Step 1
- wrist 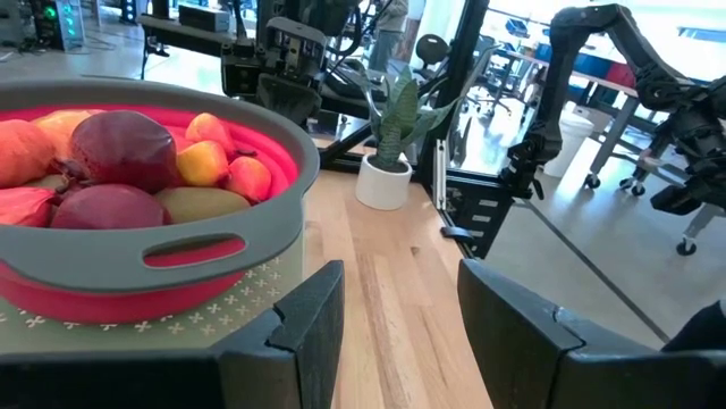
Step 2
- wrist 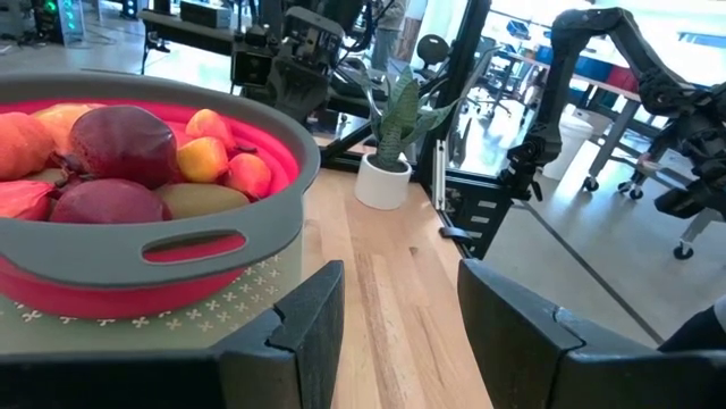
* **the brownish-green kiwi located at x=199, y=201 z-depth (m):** 0.21
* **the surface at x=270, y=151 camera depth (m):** 0.27
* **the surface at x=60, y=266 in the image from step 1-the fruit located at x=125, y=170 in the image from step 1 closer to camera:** surface at x=60, y=266 in the image from step 1
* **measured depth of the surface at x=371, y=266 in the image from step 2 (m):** 0.52
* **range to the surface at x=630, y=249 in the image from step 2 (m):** 2.91
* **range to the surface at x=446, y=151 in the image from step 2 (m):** 0.78
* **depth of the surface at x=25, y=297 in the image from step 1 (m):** 0.16
